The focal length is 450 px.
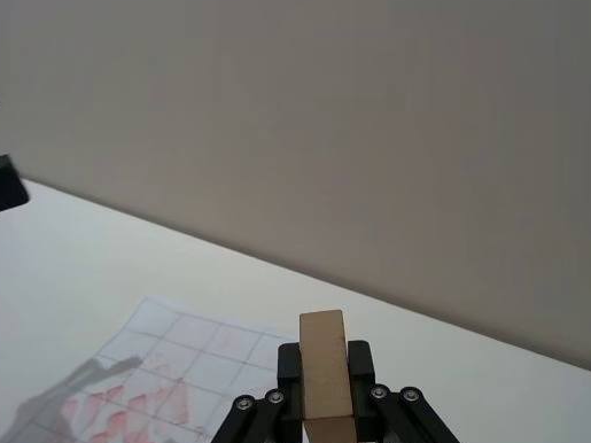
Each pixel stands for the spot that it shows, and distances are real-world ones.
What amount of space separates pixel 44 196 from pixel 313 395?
0.49 metres

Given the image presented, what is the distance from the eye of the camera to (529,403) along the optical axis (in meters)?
0.31

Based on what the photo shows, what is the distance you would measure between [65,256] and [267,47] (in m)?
0.28

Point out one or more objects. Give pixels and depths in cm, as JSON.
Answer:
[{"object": "stamp", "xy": [325, 379], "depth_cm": 15.3}]

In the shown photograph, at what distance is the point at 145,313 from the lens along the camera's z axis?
15.15 inches

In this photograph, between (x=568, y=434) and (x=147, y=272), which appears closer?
(x=568, y=434)

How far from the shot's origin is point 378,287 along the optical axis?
0.40 meters

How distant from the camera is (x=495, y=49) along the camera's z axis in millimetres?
292

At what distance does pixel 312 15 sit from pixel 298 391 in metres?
0.28

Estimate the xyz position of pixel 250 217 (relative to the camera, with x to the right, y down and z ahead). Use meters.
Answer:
(-0.043, -0.004, 0.438)

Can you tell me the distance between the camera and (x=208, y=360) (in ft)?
1.13

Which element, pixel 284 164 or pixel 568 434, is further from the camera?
pixel 284 164

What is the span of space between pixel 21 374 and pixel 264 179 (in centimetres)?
24.5

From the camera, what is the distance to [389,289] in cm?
39.8

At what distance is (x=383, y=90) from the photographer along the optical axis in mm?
335

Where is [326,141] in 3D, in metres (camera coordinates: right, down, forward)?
(0.026, -0.065, 0.372)

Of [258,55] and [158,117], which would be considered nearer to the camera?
[258,55]

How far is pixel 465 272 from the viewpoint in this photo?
35.8 cm
